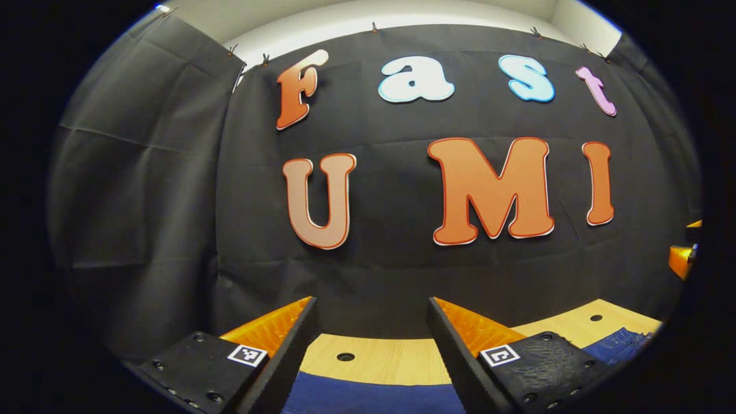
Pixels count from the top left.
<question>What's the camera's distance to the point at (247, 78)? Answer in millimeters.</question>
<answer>793</answer>
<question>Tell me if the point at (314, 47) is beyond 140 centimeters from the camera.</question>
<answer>No.</answer>
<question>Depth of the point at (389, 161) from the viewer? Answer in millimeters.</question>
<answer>614</answer>
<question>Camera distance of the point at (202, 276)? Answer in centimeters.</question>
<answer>62.2</answer>
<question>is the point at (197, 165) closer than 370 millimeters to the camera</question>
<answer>No.</answer>
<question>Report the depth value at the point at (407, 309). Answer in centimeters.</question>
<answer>62.7</answer>
